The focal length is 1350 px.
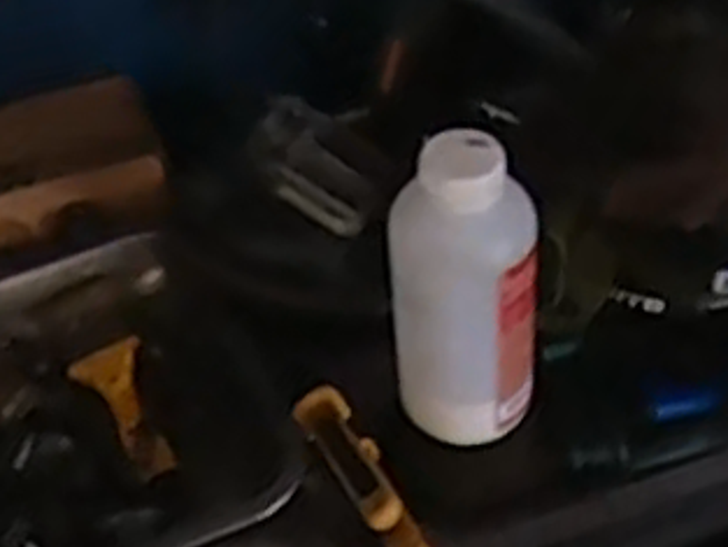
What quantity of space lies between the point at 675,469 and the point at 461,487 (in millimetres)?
126

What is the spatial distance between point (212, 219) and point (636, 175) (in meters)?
0.282

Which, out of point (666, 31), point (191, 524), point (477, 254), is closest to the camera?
point (477, 254)

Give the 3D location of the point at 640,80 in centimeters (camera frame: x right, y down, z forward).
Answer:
(16.5, -11.5, 79.7)

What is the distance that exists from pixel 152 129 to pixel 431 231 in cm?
33.1

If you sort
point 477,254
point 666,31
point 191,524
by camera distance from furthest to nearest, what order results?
point 666,31
point 191,524
point 477,254

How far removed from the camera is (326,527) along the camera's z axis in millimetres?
766

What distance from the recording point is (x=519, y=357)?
0.708 meters

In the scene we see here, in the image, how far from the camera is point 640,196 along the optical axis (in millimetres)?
754

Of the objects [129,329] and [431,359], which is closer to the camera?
[431,359]

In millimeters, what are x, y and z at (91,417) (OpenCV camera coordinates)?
(-159, 85, 808)

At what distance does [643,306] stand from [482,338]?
0.191m

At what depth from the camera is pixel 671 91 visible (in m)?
0.786

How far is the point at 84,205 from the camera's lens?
2.966 ft

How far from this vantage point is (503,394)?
2.324 ft

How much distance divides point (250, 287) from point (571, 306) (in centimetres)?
19.9

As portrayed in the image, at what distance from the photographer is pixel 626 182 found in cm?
75.4

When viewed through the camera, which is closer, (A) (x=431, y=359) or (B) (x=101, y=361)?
(A) (x=431, y=359)

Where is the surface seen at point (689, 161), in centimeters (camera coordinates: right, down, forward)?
(18.7, -6.4, 76.8)

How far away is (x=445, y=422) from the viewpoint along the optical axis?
2.386 feet

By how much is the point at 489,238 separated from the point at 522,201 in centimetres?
3.1

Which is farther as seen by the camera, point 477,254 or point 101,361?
point 101,361

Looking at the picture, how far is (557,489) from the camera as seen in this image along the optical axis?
0.748m
